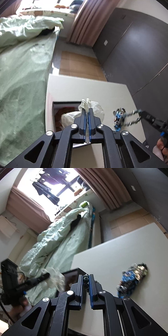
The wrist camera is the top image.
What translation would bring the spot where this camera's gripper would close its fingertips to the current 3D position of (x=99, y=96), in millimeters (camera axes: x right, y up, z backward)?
(58, -6, -189)

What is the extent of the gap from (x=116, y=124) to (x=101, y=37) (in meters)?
1.587

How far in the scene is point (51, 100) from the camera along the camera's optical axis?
9.04 inches

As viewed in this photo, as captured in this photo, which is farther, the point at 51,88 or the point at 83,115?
the point at 51,88

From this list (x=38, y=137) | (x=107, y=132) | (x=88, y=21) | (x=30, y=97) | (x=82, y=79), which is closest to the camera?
(x=107, y=132)

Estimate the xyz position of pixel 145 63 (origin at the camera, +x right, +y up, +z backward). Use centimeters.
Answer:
(60.8, 22.2, -59.4)

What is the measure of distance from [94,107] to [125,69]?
0.884 meters

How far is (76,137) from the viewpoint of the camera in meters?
0.064

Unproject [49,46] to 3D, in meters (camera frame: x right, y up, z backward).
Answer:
(-0.223, 0.245, -0.433)

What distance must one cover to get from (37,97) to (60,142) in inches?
8.36

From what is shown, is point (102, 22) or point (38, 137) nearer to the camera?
point (38, 137)

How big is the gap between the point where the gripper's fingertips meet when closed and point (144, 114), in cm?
15.0

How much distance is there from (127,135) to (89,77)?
1000 millimetres

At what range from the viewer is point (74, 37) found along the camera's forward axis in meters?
1.364

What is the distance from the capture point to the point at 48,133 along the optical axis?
62 mm

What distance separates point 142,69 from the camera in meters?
0.629

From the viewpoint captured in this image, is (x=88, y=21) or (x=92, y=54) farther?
(x=92, y=54)

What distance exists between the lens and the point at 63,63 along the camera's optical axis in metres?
1.038

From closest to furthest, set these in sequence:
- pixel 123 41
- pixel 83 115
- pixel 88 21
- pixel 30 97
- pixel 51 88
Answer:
pixel 83 115, pixel 30 97, pixel 51 88, pixel 123 41, pixel 88 21

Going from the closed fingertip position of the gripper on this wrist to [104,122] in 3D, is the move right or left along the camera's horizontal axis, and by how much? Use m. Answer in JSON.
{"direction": "right", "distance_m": 0.067}

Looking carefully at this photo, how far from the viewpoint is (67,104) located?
196 millimetres

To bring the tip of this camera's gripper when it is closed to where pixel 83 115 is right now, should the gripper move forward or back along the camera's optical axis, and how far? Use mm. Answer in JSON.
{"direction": "back", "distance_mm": 27}

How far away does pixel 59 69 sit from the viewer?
954mm

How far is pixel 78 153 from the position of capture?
0.156m

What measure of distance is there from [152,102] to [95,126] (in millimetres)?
734

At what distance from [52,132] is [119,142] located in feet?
0.227

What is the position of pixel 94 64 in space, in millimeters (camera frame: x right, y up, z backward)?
(183, 338, -1315)
